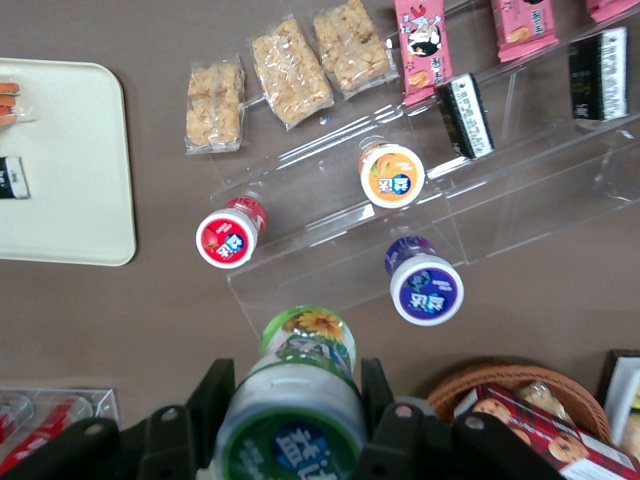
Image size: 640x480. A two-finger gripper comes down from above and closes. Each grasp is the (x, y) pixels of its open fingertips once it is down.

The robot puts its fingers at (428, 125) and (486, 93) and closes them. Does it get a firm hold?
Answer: Yes

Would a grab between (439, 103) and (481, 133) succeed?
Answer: No

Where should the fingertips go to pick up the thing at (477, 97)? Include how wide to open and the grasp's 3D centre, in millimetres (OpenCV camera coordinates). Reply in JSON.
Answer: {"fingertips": [[435, 128], [485, 108]], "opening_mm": 51, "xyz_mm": [130, -118, 368]}

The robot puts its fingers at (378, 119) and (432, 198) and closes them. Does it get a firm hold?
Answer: Yes

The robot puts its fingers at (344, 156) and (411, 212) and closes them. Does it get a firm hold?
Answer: Yes

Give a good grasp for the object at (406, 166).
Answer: [[360, 202], [418, 144]]

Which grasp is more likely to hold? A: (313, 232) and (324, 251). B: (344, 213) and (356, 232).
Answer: B

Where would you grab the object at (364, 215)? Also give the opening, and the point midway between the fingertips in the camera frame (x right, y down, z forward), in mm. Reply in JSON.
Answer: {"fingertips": [[338, 205], [364, 238]], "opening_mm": 57, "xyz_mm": [36, -25, 512]}

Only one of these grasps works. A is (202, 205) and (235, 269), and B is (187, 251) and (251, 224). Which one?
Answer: A

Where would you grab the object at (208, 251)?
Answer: [[205, 205], [261, 258]]

